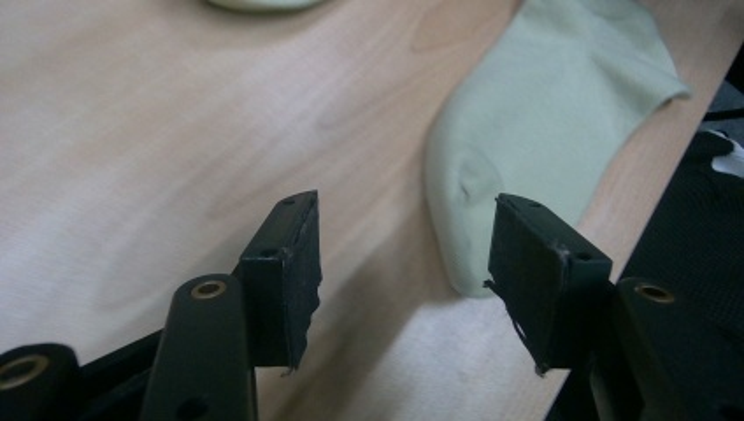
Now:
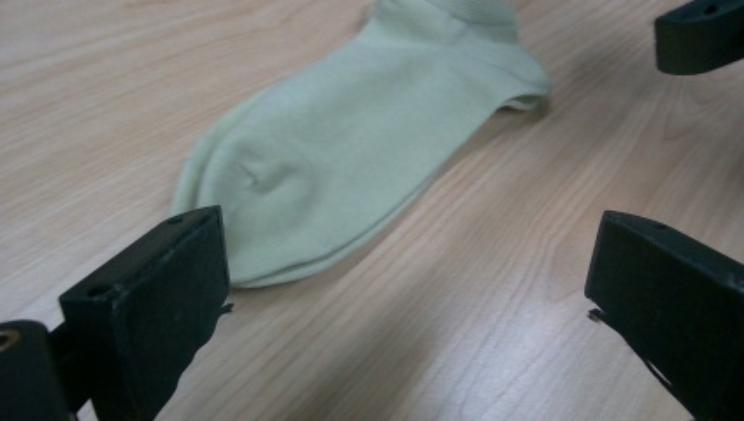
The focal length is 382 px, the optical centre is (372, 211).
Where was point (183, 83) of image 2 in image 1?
out of view
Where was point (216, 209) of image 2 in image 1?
on the gripper
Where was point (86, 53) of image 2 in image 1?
out of view
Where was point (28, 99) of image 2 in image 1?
out of view
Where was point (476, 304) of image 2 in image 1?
[342, 47]
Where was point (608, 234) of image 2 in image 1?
on the gripper
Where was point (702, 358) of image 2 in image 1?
on the gripper
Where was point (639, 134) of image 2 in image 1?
out of view
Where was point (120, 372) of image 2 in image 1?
on the gripper
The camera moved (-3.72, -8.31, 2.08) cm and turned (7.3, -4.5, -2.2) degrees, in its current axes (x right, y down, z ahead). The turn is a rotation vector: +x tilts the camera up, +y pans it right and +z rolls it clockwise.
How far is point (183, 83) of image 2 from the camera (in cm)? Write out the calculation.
In image 1: out of view, so can't triangulate
Depth by eye ≈ 16.6 cm
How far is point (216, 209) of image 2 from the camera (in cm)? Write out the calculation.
In image 1: it moves with the camera, so can't triangulate
Depth by eye ≈ 8.5 cm
